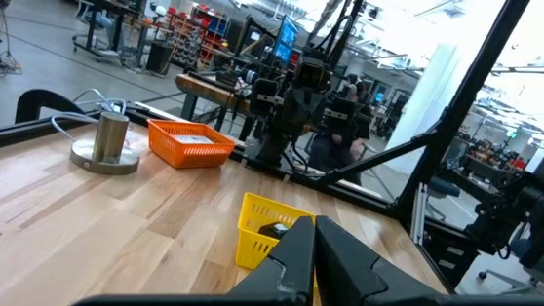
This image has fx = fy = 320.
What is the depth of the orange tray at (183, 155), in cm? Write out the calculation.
Actual size ≈ 16.5 cm
Edges: (149, 142), (232, 149)
Size in the image = √((232 - 149)² + (149 - 142)²) = 83 px
Depth = focal length · actual size / size in the image = 320 · 16.5 / 83 = 63.6 cm
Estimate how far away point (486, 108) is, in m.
4.17
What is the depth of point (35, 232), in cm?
32.5
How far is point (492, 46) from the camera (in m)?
0.70
